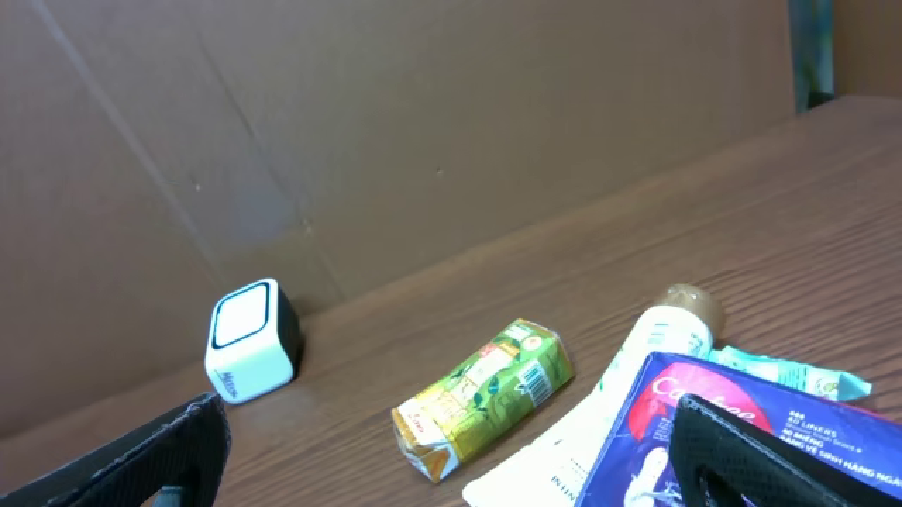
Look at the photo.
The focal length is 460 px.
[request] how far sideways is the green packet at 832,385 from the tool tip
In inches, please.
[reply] Relative to the jaws, the side-to-side position of the green packet at 832,385 is 7.8 inches to the right.
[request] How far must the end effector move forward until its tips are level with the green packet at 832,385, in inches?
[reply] Looking down the gripper's axis, the fingertips are behind the green packet at 832,385 by 4.5 inches.
